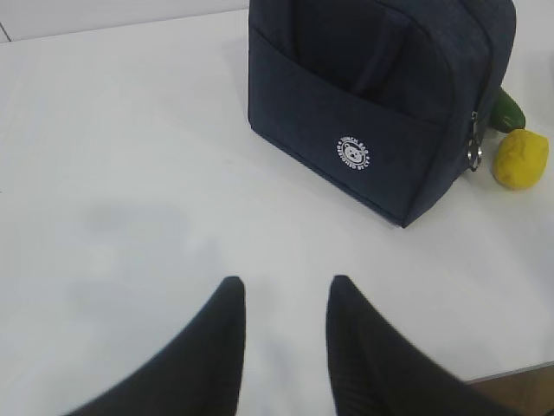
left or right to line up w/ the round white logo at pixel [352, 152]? right
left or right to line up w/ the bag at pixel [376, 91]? right
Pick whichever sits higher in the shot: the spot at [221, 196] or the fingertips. the spot at [221, 196]
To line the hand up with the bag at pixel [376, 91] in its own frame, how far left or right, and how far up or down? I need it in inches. right: 2.8 inches, up: 1.1 inches
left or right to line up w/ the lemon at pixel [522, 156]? right
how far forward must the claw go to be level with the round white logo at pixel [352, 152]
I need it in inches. approx. 10.3 inches
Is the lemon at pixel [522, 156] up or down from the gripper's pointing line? down
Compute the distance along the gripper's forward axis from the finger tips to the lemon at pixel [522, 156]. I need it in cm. approx. 28.7 centimetres
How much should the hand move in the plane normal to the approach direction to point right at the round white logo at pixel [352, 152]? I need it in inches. right: 2.5 inches, down: 1.1 inches
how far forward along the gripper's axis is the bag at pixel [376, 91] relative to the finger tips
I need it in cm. approx. 23.2 centimetres
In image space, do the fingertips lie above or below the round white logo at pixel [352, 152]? below
